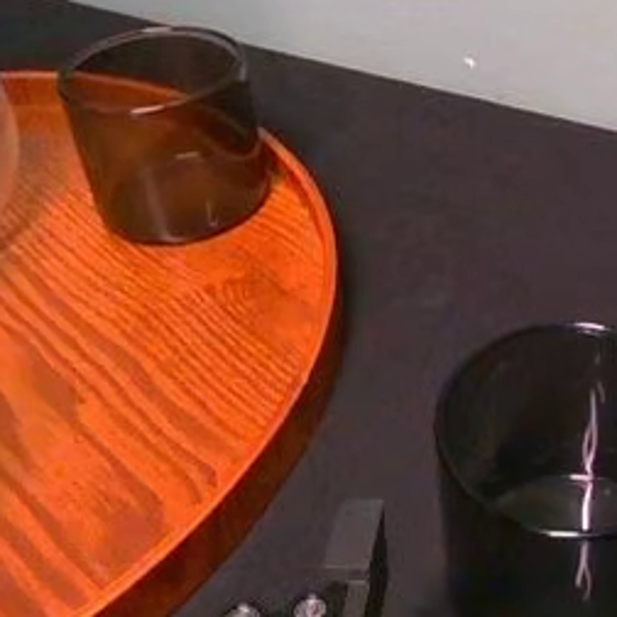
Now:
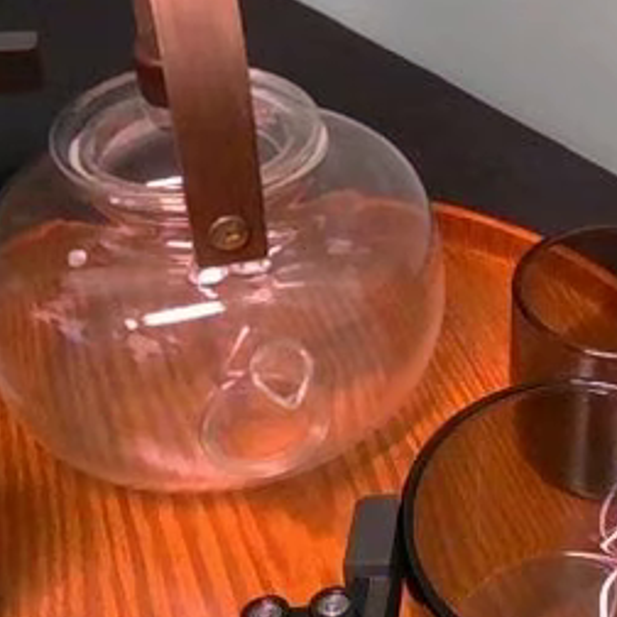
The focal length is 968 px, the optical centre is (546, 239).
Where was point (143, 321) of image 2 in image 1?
out of view
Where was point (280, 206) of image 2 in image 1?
out of view
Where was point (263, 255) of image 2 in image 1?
out of view
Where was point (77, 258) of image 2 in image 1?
out of view
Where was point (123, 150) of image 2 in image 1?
out of view
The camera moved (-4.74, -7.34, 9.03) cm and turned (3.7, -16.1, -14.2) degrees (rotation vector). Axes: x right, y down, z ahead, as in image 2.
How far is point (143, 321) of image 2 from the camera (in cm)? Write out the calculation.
In image 1: out of view, so can't triangulate
Estimated depth ≈ 25.9 cm
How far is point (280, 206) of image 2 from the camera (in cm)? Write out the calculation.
In image 1: out of view, so can't triangulate
Estimated depth ≈ 27.0 cm
